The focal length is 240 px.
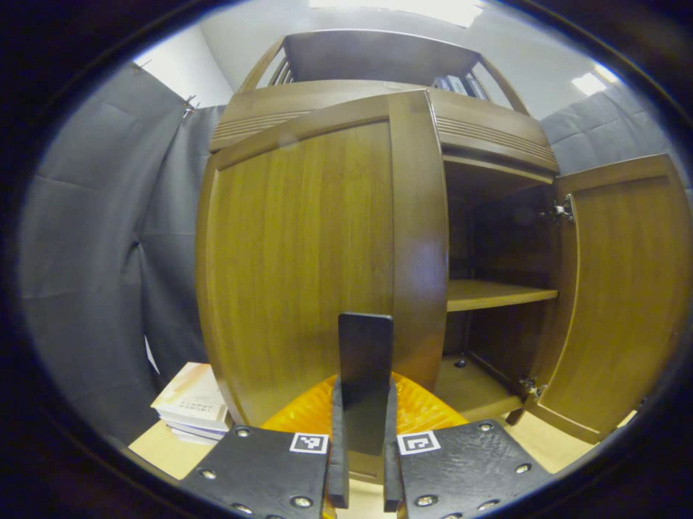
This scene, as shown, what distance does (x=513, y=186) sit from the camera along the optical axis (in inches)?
14.05

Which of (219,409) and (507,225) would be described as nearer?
(219,409)

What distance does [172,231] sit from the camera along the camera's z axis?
2.510 feet

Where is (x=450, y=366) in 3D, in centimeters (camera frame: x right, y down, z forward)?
(30.6, 36.4, 57.1)

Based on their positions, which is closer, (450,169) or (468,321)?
(450,169)

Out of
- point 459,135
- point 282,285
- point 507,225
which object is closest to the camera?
point 282,285

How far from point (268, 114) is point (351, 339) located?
36.3 cm

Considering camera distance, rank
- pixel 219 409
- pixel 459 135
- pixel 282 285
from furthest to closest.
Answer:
pixel 219 409
pixel 459 135
pixel 282 285

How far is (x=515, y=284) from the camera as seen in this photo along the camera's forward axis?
41.4 cm

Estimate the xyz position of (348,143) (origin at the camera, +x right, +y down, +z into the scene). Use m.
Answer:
(0.000, -0.102, 0.157)

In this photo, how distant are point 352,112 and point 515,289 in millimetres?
424

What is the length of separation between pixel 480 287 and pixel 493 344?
10.08 inches

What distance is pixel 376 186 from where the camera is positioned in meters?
0.15

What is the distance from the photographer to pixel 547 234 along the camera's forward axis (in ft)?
1.05

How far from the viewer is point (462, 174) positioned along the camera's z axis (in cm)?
34.4

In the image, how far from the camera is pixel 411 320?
0.14 metres

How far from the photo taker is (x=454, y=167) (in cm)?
31.7

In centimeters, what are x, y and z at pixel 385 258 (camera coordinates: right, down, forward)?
(2.5, -0.1, 14.9)

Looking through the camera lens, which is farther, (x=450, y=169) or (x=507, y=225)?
(x=507, y=225)

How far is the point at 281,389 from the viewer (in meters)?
0.18

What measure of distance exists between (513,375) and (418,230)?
21.39 inches

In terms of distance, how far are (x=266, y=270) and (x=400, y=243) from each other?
0.11 metres
